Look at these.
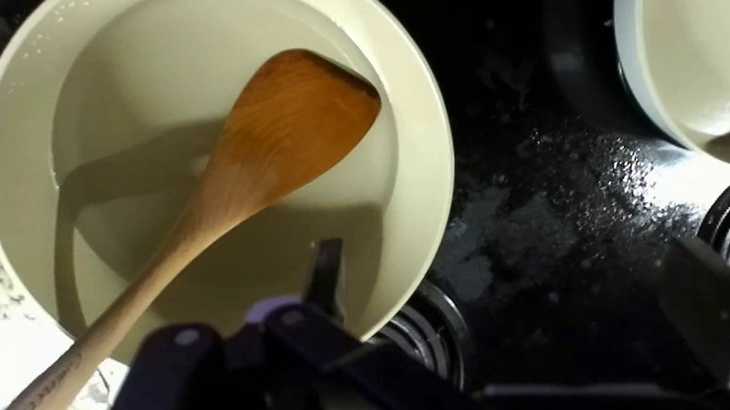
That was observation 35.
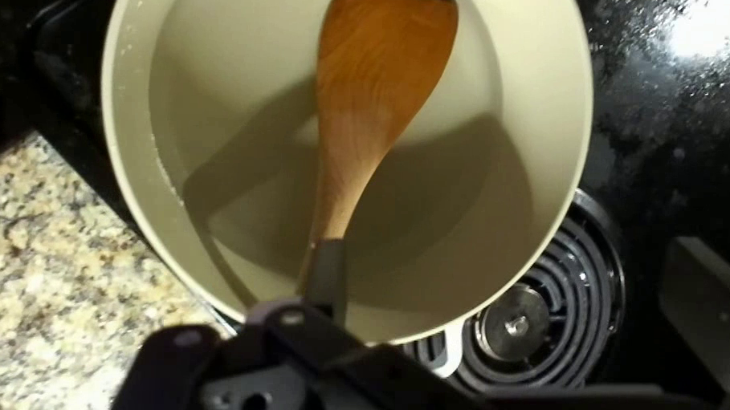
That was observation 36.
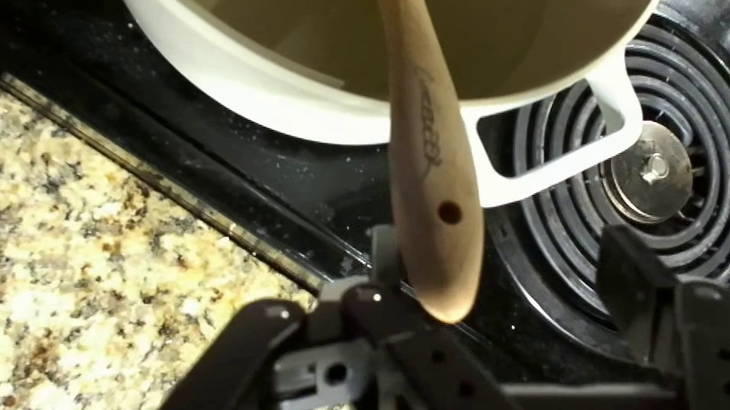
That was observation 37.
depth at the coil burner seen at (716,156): 36.3 cm
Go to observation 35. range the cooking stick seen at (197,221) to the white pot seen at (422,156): 14.6 cm
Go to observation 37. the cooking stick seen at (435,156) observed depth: 15.1 cm
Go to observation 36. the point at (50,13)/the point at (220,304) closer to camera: the point at (220,304)
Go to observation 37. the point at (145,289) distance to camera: 31.5 cm
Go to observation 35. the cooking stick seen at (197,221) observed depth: 36.5 cm
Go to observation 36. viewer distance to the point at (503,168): 38.6 cm
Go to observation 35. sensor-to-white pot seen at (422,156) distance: 38.3 cm
